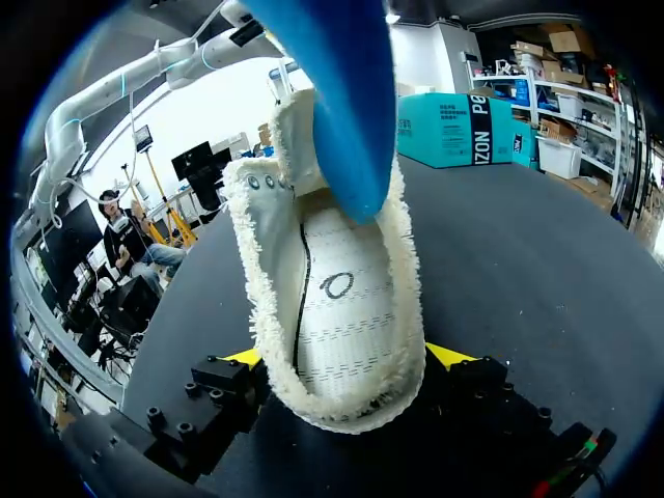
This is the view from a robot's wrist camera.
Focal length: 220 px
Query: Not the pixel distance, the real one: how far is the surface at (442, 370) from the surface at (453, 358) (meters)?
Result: The distance is about 0.009 meters.
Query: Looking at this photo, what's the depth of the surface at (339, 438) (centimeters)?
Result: 8.0 centimeters, roughly.
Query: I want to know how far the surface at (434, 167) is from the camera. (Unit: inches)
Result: The depth is 14.0 inches.
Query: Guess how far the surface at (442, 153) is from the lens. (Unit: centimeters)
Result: Estimated at 33.1 centimeters.
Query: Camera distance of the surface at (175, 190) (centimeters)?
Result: 257.0 centimeters.
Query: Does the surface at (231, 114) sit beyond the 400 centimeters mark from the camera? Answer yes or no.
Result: No
